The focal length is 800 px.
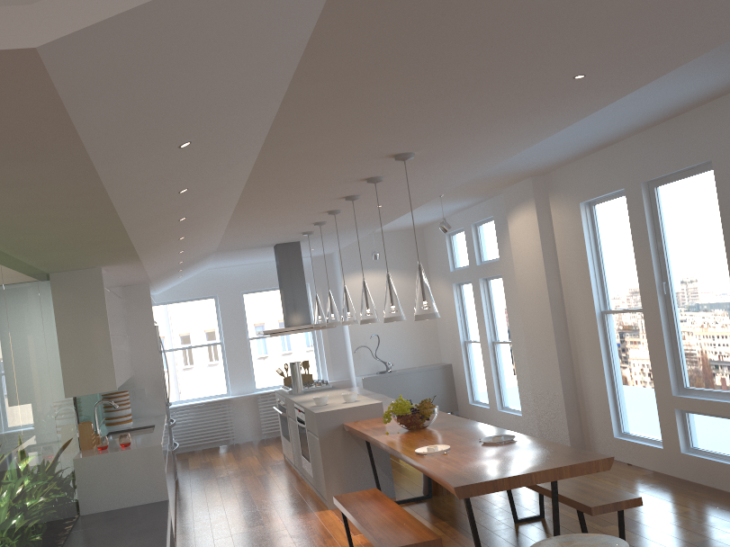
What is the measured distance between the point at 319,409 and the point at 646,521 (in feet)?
9.32

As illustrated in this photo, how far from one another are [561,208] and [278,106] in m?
4.84

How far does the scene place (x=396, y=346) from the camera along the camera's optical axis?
1145cm

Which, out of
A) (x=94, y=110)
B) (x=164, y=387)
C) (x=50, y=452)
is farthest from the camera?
(x=164, y=387)

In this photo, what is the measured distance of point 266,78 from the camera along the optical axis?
278cm

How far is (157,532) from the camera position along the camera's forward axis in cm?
523

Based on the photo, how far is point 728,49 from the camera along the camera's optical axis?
4.15 meters

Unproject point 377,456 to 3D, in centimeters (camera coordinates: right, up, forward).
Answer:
(11, -158, 687)

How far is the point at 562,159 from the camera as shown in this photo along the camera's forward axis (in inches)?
277

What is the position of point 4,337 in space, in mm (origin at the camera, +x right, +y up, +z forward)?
(-1975, -353, 4323)

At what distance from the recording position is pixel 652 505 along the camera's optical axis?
565cm

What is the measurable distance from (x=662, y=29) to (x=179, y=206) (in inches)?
106

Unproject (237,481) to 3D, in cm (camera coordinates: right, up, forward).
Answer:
(-138, -225, 852)

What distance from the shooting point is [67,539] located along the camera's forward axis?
5.36 m

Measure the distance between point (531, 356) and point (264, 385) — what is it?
4647mm

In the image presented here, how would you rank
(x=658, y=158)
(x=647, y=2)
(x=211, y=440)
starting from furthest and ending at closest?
(x=211, y=440) → (x=658, y=158) → (x=647, y=2)

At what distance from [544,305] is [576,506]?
352 centimetres

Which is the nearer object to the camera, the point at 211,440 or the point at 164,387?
the point at 164,387

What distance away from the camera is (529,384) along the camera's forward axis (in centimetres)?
876

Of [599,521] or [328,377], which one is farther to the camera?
[328,377]

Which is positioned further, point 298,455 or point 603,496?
point 298,455

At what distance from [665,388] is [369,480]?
8.33 feet

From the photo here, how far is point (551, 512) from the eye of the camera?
5.80 metres
